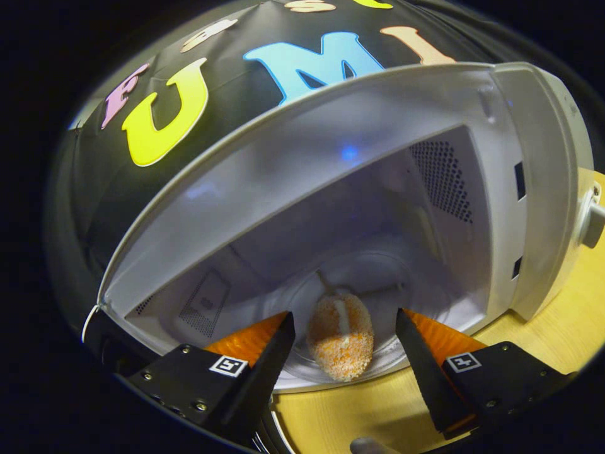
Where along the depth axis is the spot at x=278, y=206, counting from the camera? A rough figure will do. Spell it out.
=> sixty-nine millimetres
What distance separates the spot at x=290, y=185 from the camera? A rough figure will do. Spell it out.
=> sixty-six millimetres
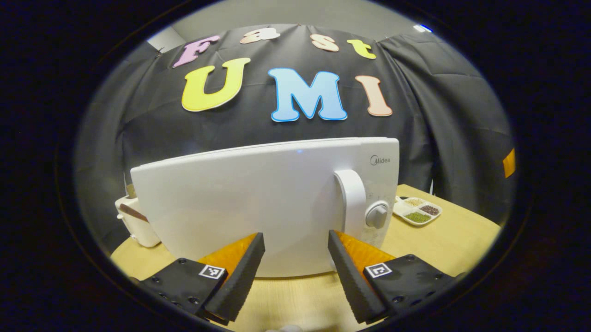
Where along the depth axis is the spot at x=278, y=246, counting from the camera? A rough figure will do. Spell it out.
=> one hundred seventy-five millimetres
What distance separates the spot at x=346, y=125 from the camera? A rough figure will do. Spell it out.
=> six hundred forty-four millimetres
